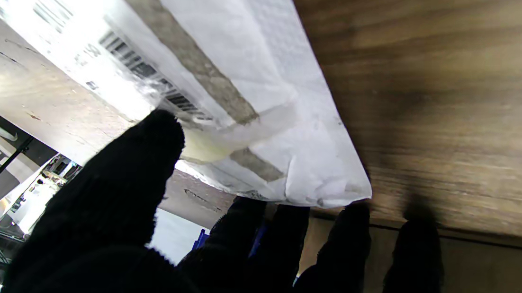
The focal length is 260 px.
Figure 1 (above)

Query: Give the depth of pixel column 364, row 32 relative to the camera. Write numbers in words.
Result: six centimetres
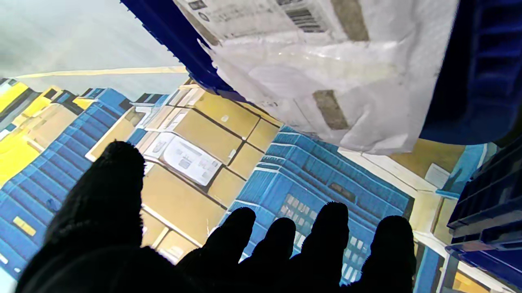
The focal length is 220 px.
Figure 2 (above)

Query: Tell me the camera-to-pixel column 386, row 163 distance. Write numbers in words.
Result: twenty-nine centimetres
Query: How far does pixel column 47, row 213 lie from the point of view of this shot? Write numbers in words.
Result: twenty-four centimetres
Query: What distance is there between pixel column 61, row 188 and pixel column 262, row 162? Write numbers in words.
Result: twenty-four centimetres
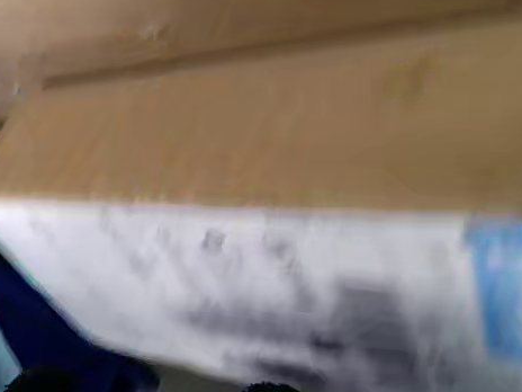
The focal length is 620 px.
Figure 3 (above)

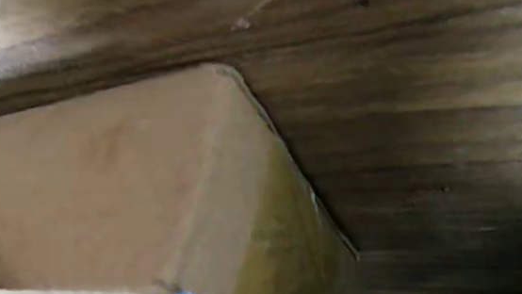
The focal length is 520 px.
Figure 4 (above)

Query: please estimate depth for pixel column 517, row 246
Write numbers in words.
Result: twelve centimetres
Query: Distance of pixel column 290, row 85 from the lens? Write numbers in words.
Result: nine centimetres
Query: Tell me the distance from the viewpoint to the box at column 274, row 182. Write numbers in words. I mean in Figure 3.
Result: eleven centimetres
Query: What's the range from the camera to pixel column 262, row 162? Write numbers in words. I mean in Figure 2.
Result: twenty-eight centimetres
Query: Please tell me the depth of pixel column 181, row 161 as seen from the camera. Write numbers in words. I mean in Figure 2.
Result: twenty-seven centimetres
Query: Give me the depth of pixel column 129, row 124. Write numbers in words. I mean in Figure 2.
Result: twenty-nine centimetres
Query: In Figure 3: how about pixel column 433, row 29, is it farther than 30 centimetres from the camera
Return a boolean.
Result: false
